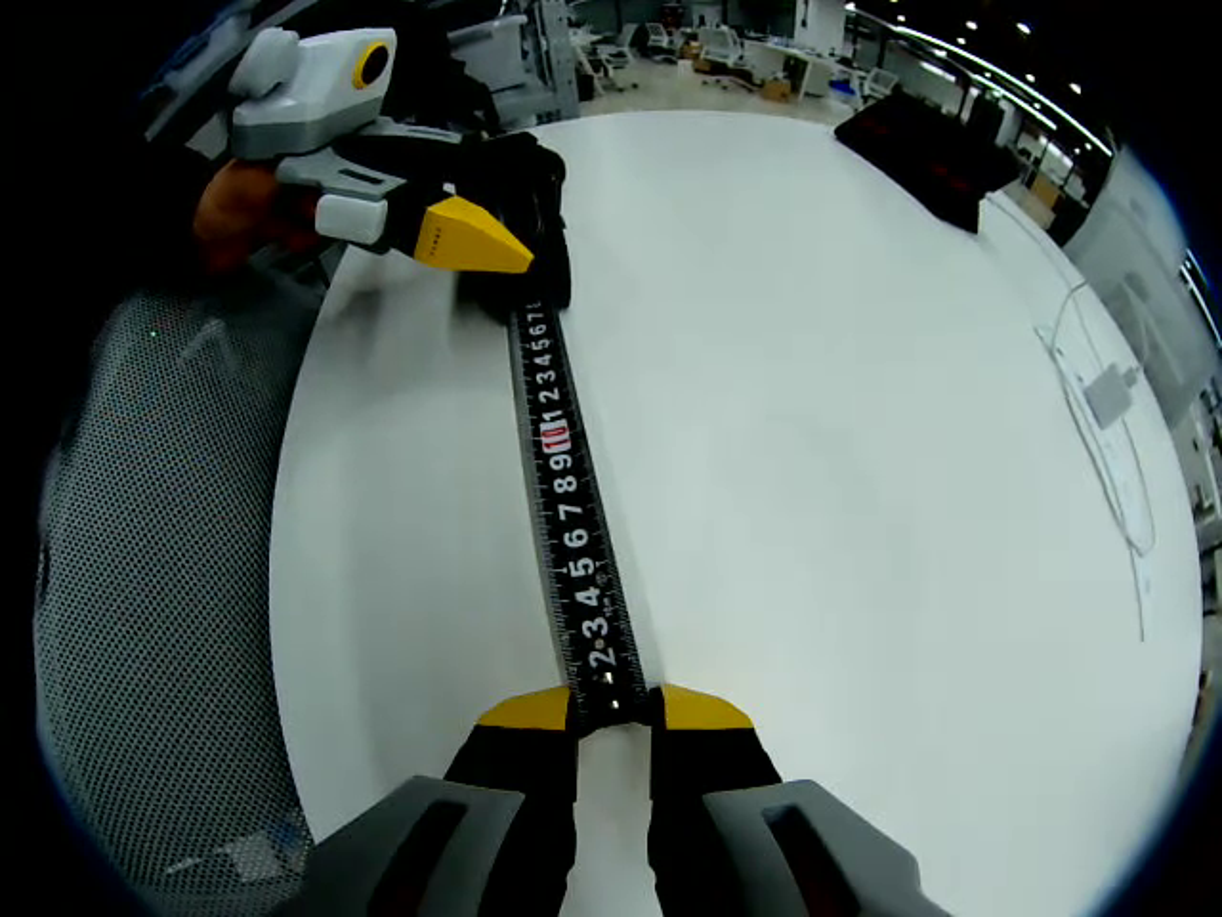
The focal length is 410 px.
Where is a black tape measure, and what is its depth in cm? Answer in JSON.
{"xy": [583, 587], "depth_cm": 11.4}
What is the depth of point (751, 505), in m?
0.145
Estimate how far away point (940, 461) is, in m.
0.144
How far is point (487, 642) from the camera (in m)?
0.133
